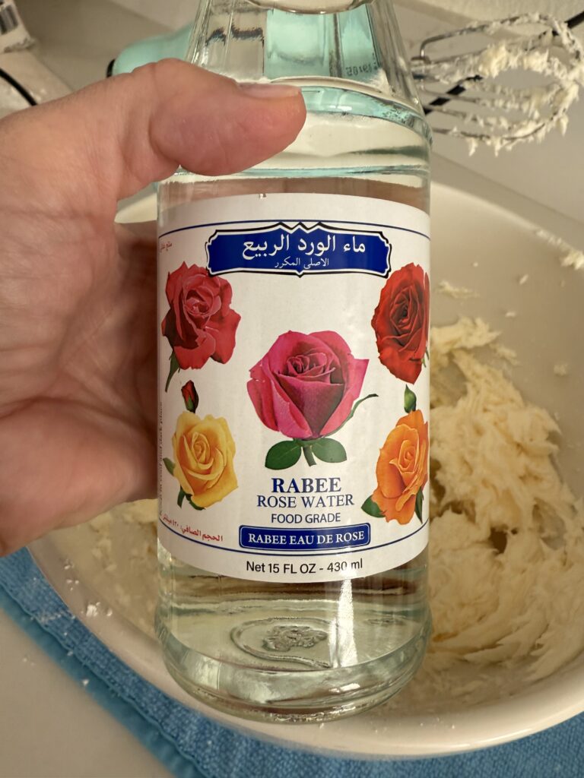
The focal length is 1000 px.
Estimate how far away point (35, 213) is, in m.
0.263
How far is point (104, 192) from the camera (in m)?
0.265
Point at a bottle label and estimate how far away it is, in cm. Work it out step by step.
Location: (295, 387)
Opposite edges: (292, 194), (295, 580)
Size in pixels = sqrt((295 - 292)**2 + (580 - 194)**2) = 386 px
True size ~ 9.4 cm
Depth = focal length * true size / size in pixels = 1000 * 9.4 / 386 = 24.4 cm
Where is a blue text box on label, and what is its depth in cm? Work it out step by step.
Location: (298, 250)
Opposite edges: (206, 248), (390, 251)
Size in pixels = sqrt((390 - 206)**2 + (251 - 248)**2) = 184 px
True size ~ 4.4 cm
Depth = focal length * true size / size in pixels = 1000 * 4.4 / 184 = 23.9 cm
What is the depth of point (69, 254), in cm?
28.4
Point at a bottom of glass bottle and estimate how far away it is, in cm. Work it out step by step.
Location: (292, 658)
Opposite edges: (163, 653), (420, 658)
Size in pixels = sqrt((420 - 163)**2 + (658 - 653)**2) = 257 px
True size ~ 6.6 cm
Depth = focal length * true size / size in pixels = 1000 * 6.6 / 257 = 25.7 cm
